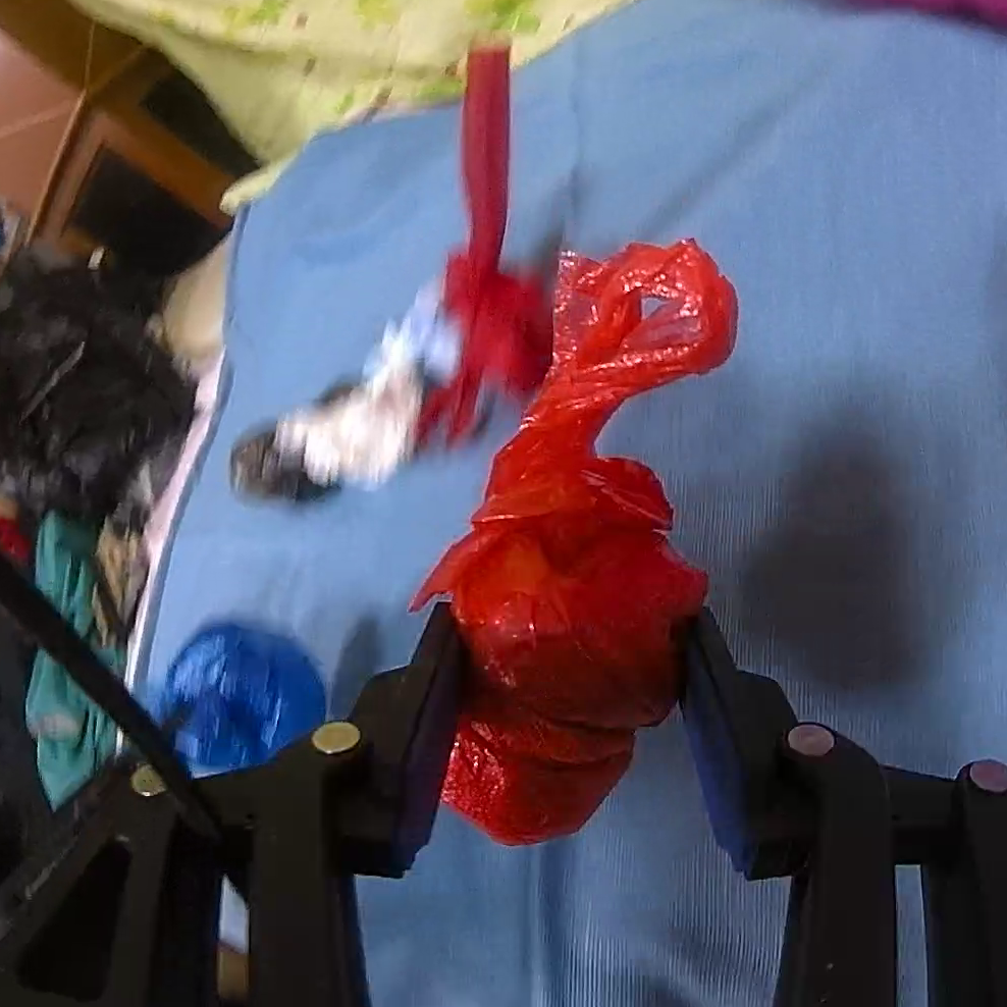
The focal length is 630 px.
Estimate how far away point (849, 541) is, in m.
0.15
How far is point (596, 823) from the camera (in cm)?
15.9
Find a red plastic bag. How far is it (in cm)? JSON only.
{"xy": [573, 598], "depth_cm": 10.0}
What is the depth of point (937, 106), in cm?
19.3
